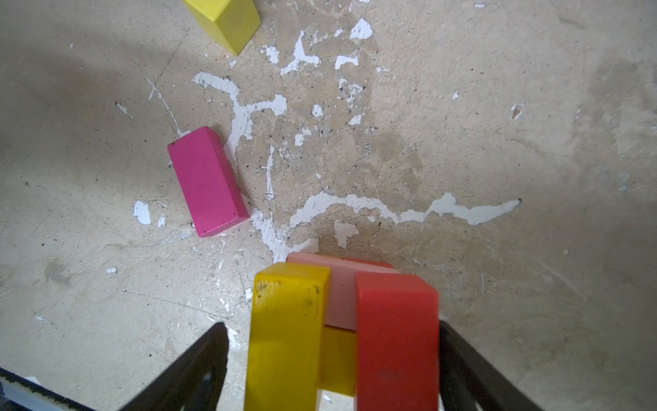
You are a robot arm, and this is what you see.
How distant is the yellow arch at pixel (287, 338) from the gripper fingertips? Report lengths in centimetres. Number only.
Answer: 1.6
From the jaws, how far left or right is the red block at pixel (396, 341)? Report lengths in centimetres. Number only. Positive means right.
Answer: +2.6
